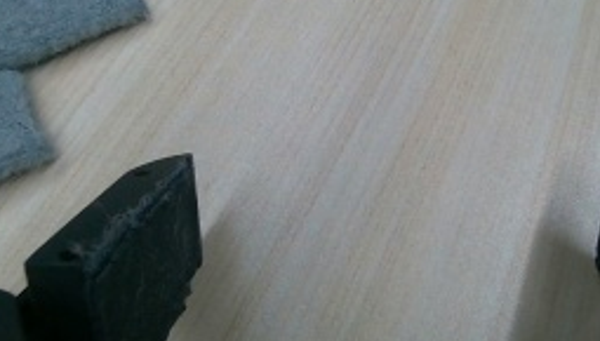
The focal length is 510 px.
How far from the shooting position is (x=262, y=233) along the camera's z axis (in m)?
0.105

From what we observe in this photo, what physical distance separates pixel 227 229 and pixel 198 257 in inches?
0.48

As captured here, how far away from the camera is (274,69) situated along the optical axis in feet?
0.406

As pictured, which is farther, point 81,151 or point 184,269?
point 81,151

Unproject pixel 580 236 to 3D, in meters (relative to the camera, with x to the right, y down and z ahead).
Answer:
(0.057, 0.014, 0.099)

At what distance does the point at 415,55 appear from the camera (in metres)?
0.123

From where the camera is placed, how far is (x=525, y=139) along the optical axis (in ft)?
0.360

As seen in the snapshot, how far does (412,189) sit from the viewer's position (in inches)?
4.21

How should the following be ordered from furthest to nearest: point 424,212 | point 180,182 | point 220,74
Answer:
point 220,74 > point 424,212 > point 180,182

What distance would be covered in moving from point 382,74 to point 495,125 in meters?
0.029

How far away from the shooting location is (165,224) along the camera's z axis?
7.6cm

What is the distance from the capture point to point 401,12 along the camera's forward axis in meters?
0.129

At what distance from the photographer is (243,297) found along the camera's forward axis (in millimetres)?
100

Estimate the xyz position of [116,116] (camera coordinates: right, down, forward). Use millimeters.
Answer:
(-42, -13, 121)

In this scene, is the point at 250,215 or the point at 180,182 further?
the point at 250,215

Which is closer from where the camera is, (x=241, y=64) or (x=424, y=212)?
(x=424, y=212)

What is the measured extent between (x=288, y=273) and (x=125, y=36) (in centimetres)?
7.5

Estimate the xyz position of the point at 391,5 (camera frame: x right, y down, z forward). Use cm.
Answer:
(2.4, -4.3, 13.0)

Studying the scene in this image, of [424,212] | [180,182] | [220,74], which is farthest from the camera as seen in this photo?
[220,74]

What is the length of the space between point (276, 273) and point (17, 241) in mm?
53

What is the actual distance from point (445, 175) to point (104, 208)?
68 mm

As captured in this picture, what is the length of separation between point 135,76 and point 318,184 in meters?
0.053

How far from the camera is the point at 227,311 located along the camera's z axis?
0.099m
